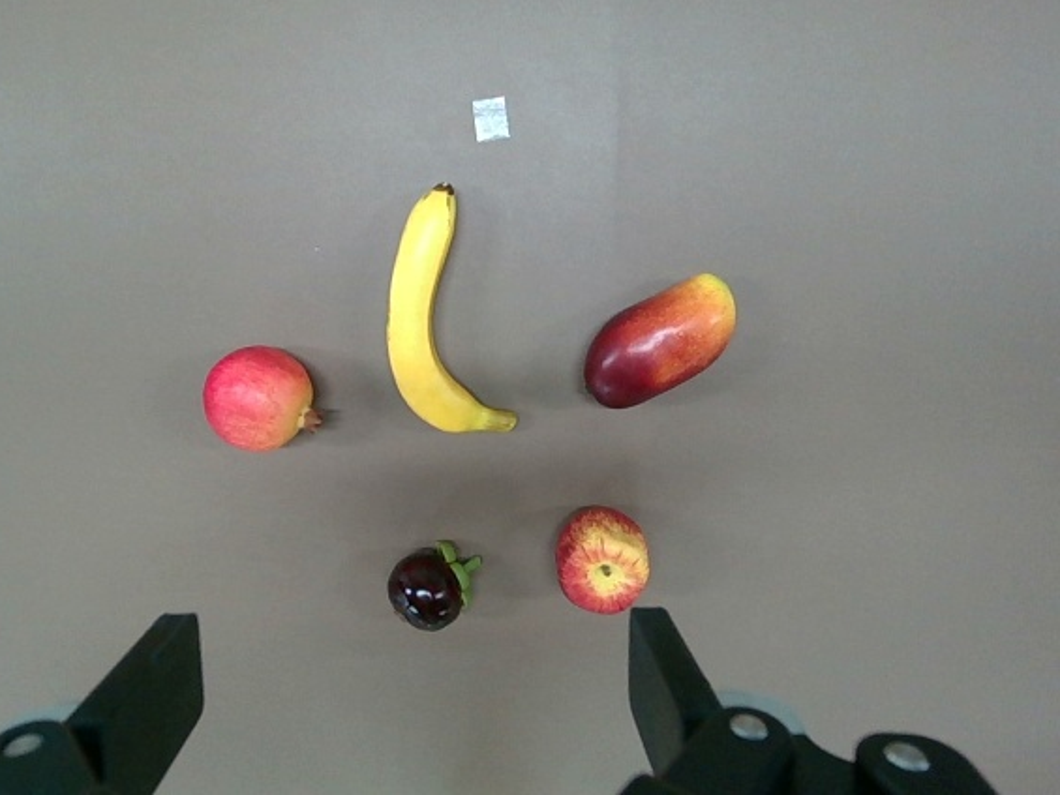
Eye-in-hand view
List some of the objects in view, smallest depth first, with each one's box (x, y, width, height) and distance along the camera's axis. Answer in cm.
red apple: [583, 274, 152, 135]; 49.6 cm
red apple: [203, 345, 118, 107]; 51.1 cm
red apple: [555, 506, 94, 109]; 52.2 cm
white paper tag: [473, 96, 37, 46]; 53.0 cm
yellow banana: [386, 184, 132, 249]; 53.8 cm

